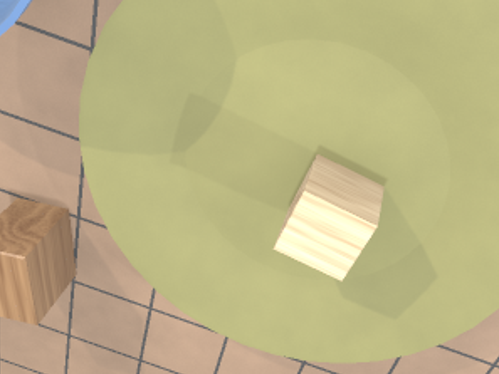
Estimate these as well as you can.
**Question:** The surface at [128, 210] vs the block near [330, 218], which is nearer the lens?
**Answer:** That would be the block near [330, 218].

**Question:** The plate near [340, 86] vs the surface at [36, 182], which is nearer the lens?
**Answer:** That would be the plate near [340, 86].

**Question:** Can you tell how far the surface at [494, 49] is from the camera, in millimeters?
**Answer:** Looks like 272 mm.

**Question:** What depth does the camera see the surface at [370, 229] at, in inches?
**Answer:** Approximately 11.8 in.

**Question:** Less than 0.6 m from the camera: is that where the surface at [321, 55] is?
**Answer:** yes

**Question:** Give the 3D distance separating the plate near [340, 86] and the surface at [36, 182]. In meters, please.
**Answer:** Looks like 0.197 m.

